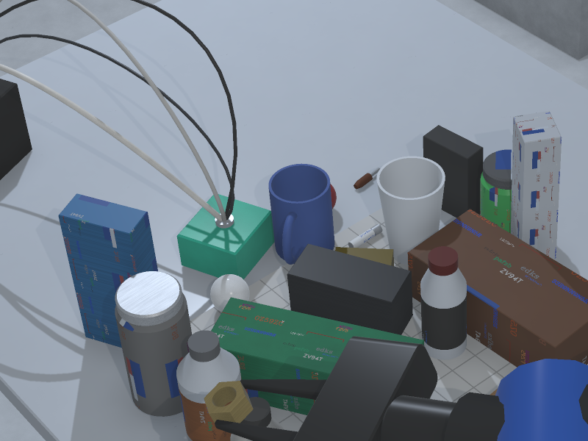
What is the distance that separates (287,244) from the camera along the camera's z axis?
1723 millimetres

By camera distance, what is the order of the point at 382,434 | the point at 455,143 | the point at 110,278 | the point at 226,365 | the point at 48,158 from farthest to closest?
1. the point at 48,158
2. the point at 455,143
3. the point at 110,278
4. the point at 226,365
5. the point at 382,434

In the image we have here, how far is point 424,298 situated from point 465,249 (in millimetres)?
100

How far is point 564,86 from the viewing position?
200.2cm

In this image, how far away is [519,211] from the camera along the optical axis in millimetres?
1697

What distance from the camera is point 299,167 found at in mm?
1779

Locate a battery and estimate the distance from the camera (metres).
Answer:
(365,237), 1.801 metres

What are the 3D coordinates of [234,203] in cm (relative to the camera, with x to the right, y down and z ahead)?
(-6.7, -2.0, 180.2)

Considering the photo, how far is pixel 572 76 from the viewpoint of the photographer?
3.052m

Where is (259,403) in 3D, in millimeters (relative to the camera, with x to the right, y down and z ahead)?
(-32, 168, 1460)

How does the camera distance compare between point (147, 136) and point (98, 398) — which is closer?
point (98, 398)

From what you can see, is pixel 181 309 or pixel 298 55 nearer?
pixel 181 309

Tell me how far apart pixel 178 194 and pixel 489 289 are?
43.7cm

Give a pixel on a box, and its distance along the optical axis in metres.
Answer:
(511, 292), 1.636 metres

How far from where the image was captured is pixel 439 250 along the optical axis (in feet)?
5.260

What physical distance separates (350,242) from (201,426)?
1.097 ft

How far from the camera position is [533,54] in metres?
3.115

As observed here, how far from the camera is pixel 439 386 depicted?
163.3cm

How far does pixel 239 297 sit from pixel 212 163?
275 mm
